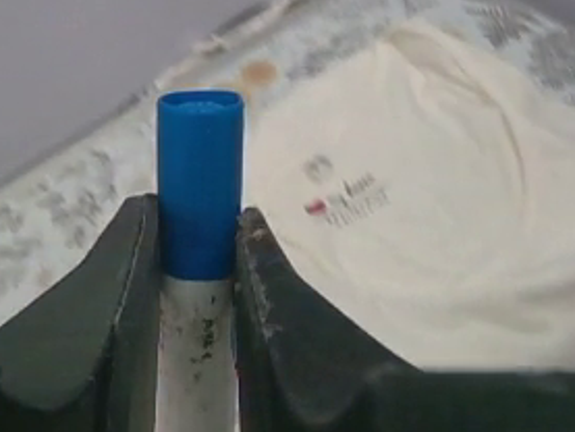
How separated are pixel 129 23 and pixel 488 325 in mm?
328

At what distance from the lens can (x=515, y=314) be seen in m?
0.472

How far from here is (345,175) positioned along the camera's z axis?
55.0 centimetres

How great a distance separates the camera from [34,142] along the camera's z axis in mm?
597

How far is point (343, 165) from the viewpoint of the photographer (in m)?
0.554

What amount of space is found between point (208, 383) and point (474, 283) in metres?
0.355

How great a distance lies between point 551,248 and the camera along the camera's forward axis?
512 mm

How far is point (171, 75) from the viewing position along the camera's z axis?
25.69 inches

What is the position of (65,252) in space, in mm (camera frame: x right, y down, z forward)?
(-148, 24, 535)

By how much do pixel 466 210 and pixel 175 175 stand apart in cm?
41.7

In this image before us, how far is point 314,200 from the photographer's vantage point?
21.03 inches

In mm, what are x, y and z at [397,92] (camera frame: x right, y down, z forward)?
(79, -90, 597)

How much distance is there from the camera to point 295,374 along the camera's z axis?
0.247 ft

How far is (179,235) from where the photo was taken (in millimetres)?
140

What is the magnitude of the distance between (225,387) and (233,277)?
0.073 feet

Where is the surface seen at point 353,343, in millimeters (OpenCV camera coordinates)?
(7, 13, 87)

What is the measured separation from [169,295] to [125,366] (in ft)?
0.207

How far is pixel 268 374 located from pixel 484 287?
421 millimetres
